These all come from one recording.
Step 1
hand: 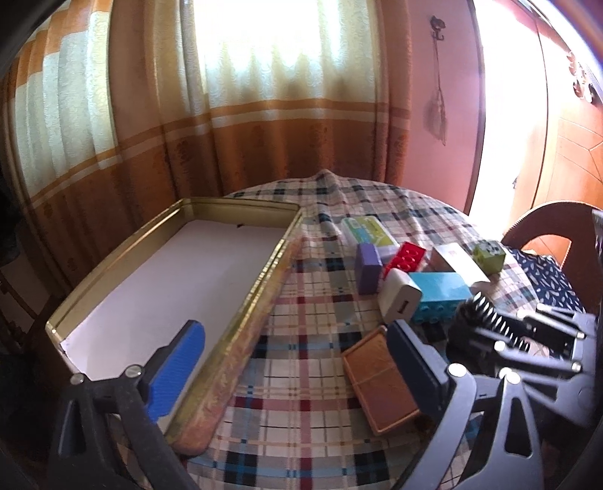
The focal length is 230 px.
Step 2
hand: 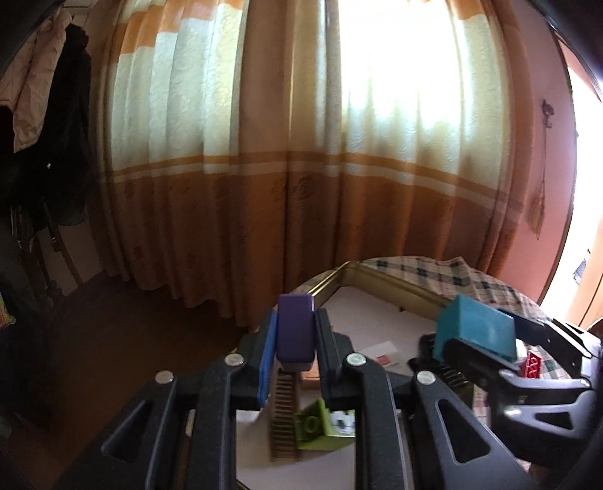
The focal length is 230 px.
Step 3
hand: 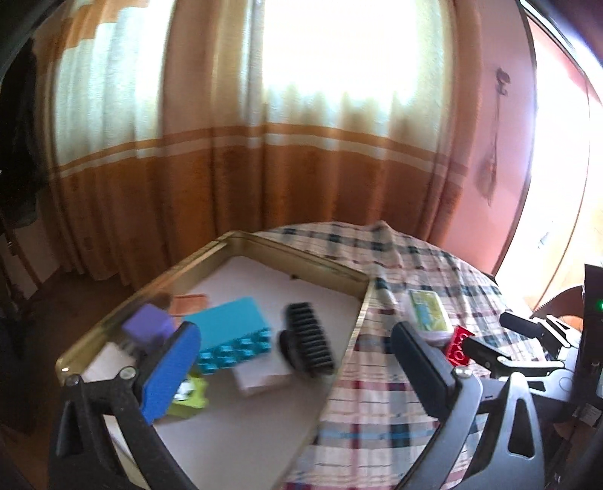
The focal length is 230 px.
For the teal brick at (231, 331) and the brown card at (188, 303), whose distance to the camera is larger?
The brown card.
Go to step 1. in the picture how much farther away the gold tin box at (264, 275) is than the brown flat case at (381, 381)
1.9 inches.
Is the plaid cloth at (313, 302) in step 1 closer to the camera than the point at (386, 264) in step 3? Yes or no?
Yes.
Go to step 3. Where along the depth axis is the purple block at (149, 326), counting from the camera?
6.6 inches.
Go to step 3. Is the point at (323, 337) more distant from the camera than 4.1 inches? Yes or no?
Yes.
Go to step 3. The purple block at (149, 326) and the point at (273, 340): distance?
4.8 inches.
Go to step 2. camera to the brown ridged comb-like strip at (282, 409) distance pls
6.0 inches.
